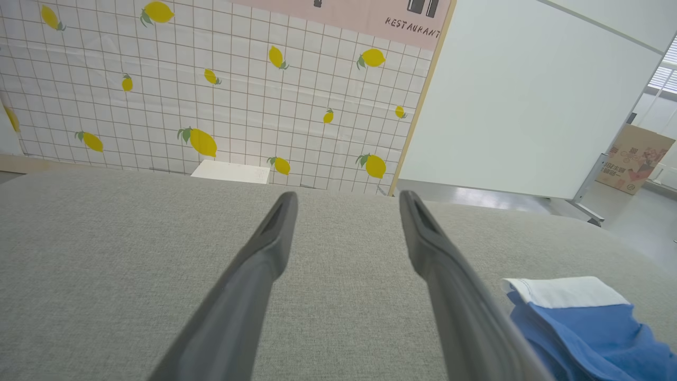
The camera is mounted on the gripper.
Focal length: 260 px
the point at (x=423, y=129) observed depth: 1071 millimetres.
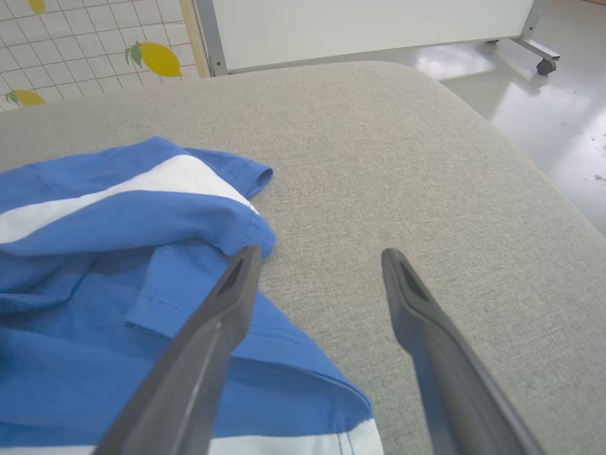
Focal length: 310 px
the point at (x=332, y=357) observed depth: 162 millimetres.
